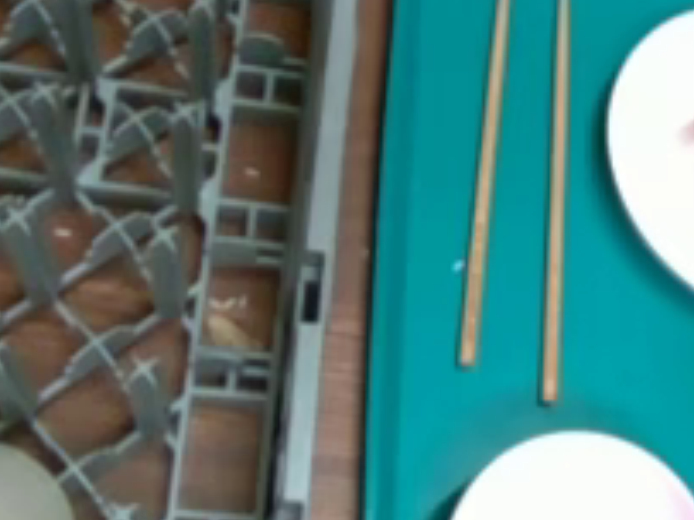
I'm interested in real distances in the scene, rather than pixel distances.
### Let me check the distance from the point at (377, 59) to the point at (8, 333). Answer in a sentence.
The vector from the point at (377, 59) to the point at (8, 333) has a length of 22.1 centimeters.

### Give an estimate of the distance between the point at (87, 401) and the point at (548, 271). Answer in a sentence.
distance from the point at (87, 401) to the point at (548, 271) is roughly 22.0 centimeters

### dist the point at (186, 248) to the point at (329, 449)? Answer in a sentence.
Measured point to point, the point at (186, 248) and the point at (329, 449) are 11.3 centimeters apart.

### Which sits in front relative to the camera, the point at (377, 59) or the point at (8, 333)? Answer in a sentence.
In this photo, of the point at (377, 59) and the point at (8, 333), the one closer to the camera is the point at (8, 333).

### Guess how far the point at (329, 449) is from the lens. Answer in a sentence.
From where the picture was taken, the point at (329, 449) is about 50.3 centimeters away.

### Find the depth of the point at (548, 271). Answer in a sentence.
The point at (548, 271) has a depth from the camera of 54.1 centimeters.

